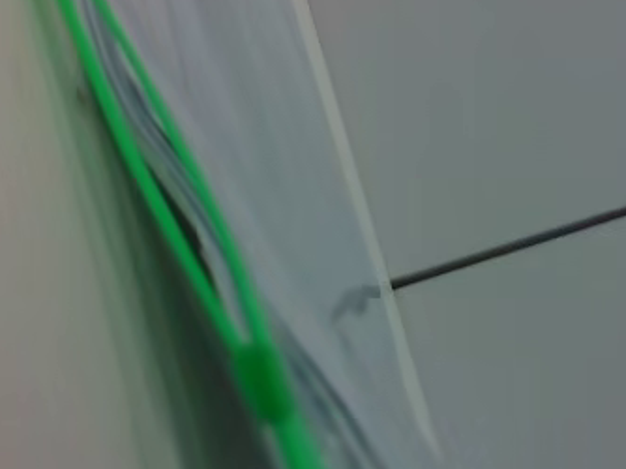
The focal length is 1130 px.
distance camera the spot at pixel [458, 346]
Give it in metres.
about 0.45 m

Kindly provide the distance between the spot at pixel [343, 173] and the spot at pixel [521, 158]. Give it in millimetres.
about 72 mm

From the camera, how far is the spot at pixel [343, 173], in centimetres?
about 46 cm

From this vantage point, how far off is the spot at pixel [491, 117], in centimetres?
about 46 cm

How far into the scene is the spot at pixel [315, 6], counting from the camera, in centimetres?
about 49 cm

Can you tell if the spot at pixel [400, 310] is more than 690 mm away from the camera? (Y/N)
N

